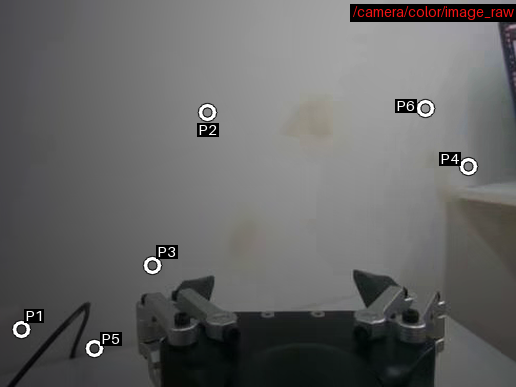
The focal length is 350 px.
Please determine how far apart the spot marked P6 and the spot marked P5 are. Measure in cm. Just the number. 72.6
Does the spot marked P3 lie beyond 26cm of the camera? yes
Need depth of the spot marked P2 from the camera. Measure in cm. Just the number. 58.8
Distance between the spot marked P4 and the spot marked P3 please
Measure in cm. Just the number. 61.3
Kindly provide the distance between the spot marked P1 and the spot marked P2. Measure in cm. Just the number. 48.3
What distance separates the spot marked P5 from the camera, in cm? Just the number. 59.1
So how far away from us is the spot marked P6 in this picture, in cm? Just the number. 63.4
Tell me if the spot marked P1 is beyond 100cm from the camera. no
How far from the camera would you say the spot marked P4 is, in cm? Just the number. 64.9
